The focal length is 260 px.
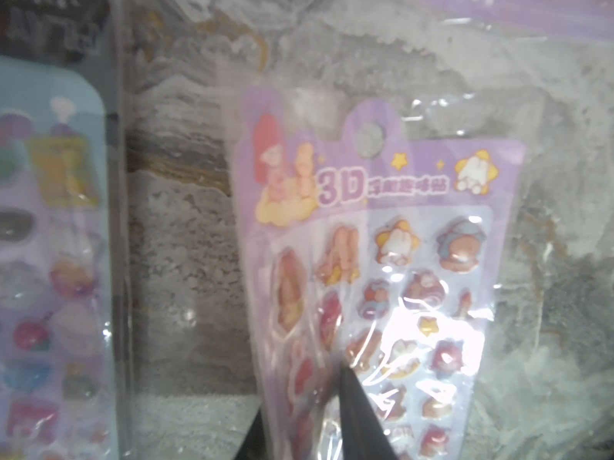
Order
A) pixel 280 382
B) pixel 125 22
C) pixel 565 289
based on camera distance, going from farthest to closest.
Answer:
pixel 565 289 > pixel 280 382 > pixel 125 22

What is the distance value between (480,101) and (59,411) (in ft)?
0.520

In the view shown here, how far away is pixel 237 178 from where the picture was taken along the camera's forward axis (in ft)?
0.236

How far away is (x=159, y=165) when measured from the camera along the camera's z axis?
69mm

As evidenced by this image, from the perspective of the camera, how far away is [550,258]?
0.097 metres

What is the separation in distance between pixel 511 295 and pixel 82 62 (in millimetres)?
149

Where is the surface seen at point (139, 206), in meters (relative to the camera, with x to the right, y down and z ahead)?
(-0.045, -0.006, 0.071)

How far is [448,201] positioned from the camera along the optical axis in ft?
0.274

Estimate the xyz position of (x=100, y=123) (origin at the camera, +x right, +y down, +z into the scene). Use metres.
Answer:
(-0.049, -0.024, 0.063)

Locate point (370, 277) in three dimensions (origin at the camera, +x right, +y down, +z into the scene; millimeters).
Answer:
(22, 15, 87)

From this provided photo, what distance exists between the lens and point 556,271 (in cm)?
10.0

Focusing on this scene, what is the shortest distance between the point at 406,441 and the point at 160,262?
0.124m

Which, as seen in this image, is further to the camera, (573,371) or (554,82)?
(573,371)

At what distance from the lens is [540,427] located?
0.418ft

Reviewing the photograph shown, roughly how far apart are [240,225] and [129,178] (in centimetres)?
3.0

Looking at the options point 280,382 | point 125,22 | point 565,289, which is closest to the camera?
point 125,22

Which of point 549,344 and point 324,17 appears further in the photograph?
point 549,344

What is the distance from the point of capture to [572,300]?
0.346ft

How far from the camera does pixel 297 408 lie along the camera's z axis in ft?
0.270

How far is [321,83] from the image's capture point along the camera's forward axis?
2.70 inches

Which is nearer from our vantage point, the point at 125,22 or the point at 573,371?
the point at 125,22

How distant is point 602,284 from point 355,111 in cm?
12.7

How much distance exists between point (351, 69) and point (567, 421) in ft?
0.629
